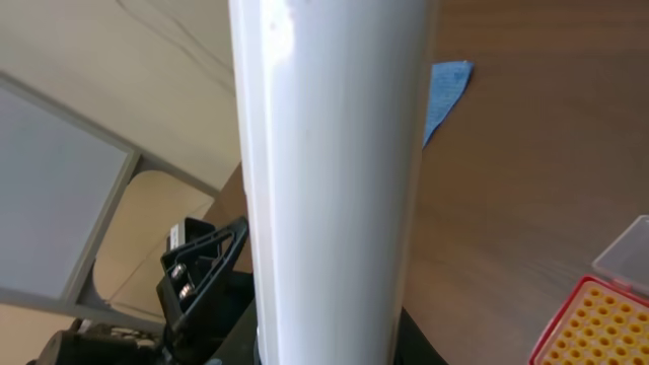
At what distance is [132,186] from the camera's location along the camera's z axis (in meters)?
1.397

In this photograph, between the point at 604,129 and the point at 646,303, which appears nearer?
the point at 646,303

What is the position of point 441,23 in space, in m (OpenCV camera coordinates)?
(0.213, -0.288, 0.590)

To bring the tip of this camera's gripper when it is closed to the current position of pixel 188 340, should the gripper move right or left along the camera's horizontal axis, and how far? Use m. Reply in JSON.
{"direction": "left", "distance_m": 0.101}

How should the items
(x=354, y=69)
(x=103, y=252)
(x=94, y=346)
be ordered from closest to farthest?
(x=354, y=69) < (x=94, y=346) < (x=103, y=252)

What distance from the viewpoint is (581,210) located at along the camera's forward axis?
323mm

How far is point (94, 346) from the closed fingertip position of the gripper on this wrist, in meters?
0.266

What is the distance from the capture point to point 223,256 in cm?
25.5

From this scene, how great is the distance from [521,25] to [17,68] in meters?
1.530

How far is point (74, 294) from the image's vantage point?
1.223m

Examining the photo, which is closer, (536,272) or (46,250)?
(536,272)

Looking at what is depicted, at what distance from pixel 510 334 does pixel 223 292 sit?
26.9cm

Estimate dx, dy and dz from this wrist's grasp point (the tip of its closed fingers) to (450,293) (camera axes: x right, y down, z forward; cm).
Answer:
(14.3, 9.0, 27.0)

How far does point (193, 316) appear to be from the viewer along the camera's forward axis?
0.238 meters

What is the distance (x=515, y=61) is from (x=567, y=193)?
0.692 ft

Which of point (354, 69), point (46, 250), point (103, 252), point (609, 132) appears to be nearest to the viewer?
point (354, 69)

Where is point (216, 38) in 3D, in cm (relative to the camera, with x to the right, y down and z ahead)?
(-47.6, -66.5, 149.6)

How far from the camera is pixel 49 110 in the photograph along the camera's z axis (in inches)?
46.37

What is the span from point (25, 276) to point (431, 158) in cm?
138.1

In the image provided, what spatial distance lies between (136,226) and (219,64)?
813 millimetres

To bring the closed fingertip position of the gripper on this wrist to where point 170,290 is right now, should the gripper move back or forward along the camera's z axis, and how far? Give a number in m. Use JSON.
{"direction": "forward", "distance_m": 0.156}

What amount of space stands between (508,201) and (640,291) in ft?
0.462

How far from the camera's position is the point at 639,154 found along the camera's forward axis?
313mm

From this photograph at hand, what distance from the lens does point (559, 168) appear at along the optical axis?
0.353m

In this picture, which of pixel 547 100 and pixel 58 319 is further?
pixel 58 319

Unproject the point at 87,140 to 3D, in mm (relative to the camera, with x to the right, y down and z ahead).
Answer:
(-885, -169, 1247)

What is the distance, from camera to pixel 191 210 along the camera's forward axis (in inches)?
62.08
